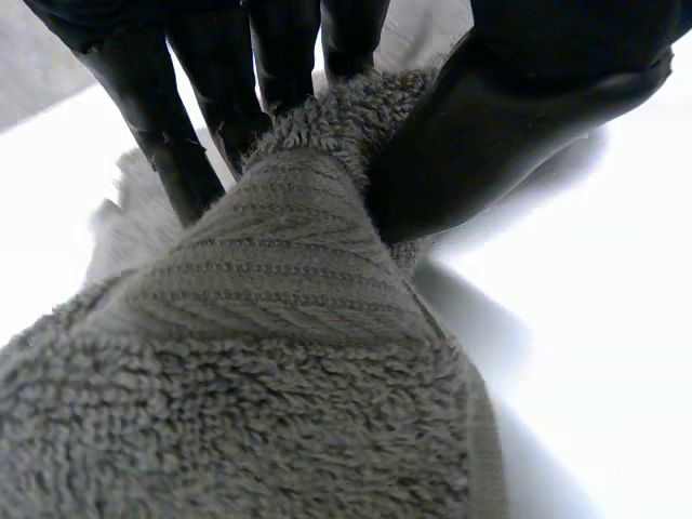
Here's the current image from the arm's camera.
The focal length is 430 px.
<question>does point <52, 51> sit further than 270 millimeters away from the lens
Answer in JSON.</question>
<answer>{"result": true}</answer>
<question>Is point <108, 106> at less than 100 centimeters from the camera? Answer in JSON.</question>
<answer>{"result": true}</answer>
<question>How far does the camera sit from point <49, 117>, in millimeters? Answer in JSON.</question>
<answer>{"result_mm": 569}</answer>
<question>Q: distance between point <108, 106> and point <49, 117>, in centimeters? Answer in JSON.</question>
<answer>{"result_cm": 12.4}</answer>
